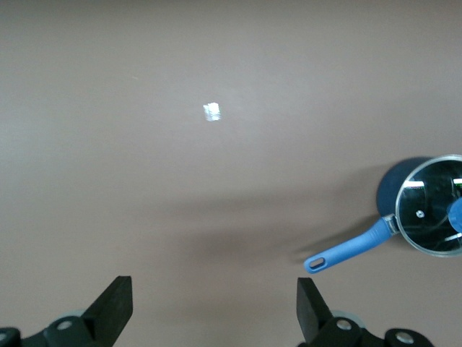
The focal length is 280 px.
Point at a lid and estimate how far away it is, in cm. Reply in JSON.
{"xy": [429, 202], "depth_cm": 45.9}
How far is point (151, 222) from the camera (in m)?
0.565
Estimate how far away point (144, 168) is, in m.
0.553
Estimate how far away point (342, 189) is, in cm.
54.6
